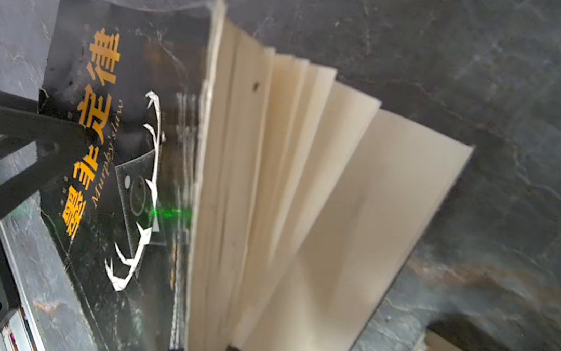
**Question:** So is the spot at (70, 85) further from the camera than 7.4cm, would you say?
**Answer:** yes

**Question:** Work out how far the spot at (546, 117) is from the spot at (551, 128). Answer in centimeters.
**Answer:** 0.4cm

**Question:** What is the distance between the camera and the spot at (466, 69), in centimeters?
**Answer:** 14.5cm

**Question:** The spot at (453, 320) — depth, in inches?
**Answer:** 5.8in

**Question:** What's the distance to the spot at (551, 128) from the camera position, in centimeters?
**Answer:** 13.7cm

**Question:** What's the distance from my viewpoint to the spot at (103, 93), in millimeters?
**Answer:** 160mm

